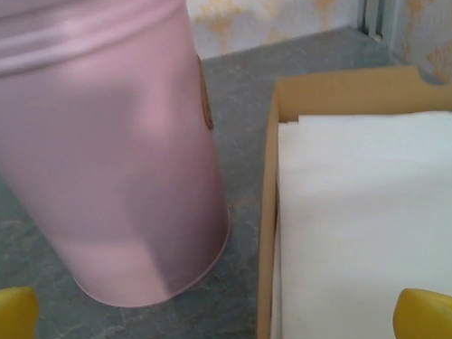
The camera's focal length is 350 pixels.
Distance of the brown cardboard carrier near [378, 90] from the gripper fingertips in centimetres? Roughly is fine.
=> 20 cm
